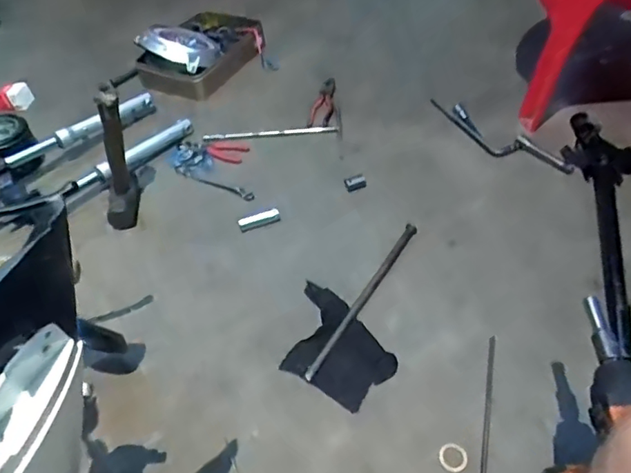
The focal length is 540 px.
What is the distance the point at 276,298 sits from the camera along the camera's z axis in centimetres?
90.2

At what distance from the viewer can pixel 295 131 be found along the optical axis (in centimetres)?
122.9

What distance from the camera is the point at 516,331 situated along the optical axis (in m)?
0.82

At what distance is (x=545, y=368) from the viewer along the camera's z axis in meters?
0.79

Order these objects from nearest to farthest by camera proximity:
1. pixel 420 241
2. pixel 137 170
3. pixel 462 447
1. pixel 462 447
2. pixel 420 241
3. pixel 137 170

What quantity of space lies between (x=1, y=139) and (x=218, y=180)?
1.635 ft

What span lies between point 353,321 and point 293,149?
48.0 cm

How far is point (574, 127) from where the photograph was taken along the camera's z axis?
3.550ft

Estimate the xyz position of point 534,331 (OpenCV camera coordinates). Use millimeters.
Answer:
(327, 142, 798)

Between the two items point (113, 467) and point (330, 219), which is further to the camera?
point (330, 219)

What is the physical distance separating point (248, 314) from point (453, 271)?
0.35 m

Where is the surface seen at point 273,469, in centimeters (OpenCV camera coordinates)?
(-5.7, 31.4, 72.2)

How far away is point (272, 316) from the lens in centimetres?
87.4

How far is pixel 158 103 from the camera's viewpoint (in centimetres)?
141.5

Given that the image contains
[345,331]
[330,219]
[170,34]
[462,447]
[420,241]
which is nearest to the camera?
[462,447]

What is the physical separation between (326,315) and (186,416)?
0.26 metres

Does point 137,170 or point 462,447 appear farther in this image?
point 137,170

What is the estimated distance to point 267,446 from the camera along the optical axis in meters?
0.74

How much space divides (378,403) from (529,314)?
261mm

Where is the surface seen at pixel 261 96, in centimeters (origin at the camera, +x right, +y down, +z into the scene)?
(-13.8, -35.9, 136.7)

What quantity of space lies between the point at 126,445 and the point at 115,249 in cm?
39.7

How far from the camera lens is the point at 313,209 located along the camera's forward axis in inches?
41.91

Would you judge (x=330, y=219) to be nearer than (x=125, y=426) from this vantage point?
No
